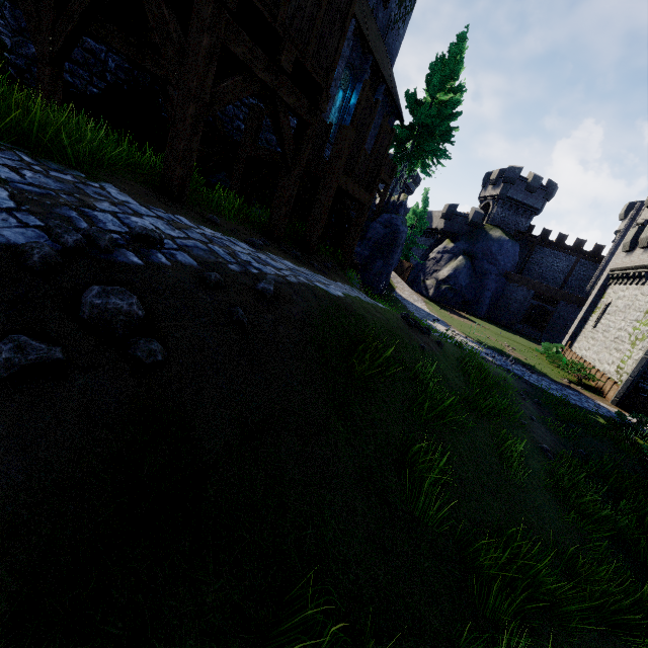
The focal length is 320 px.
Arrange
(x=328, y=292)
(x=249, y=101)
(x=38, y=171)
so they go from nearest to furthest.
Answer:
(x=38, y=171), (x=328, y=292), (x=249, y=101)

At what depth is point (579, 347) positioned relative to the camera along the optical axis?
27000 millimetres

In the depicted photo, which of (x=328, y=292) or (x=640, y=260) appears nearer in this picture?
(x=328, y=292)

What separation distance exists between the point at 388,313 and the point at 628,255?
29061 mm

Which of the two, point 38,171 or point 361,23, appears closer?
point 38,171

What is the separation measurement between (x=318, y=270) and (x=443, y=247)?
36486 millimetres

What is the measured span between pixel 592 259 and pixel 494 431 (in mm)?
44683

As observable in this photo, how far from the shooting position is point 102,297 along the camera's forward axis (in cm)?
185

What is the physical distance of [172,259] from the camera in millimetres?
2771

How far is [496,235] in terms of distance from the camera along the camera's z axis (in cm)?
3850

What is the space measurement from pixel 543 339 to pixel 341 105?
31297 mm

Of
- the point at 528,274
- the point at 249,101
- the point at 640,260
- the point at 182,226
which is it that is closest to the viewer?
the point at 182,226

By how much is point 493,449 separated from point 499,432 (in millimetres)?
1246

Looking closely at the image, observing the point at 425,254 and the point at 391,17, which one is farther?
the point at 425,254

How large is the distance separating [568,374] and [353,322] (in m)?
23.2

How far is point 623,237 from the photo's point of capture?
35.6m

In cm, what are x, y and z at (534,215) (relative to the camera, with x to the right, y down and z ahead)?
(2624, -1359, 4047)

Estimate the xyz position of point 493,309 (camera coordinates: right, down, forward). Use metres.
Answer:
(20.14, -1.74, 38.47)

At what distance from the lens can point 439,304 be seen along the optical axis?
117 feet

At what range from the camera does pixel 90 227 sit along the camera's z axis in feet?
8.30

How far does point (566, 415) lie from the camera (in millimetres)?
13039

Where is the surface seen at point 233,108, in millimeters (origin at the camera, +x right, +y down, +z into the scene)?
(-3538, -8399, 12648)

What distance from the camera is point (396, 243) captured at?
24875 mm
